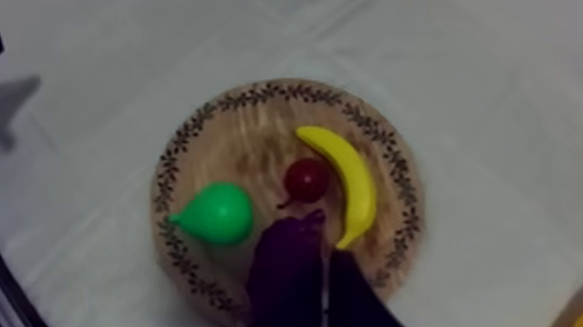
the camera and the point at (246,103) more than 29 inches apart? Nope
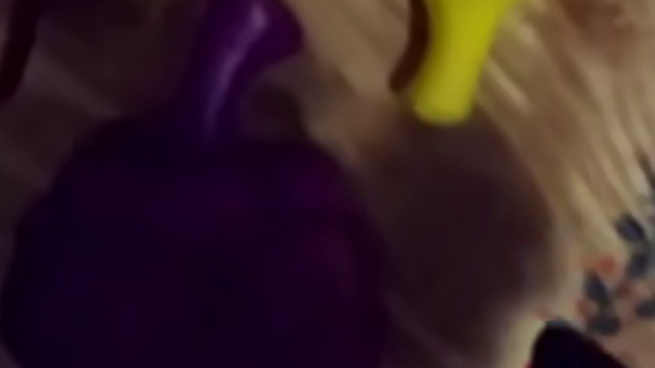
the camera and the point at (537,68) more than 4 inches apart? Yep
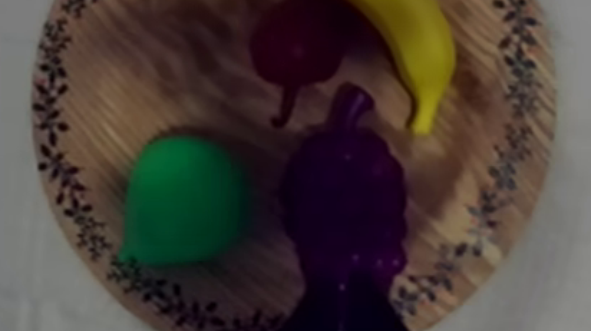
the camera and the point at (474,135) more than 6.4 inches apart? Yep
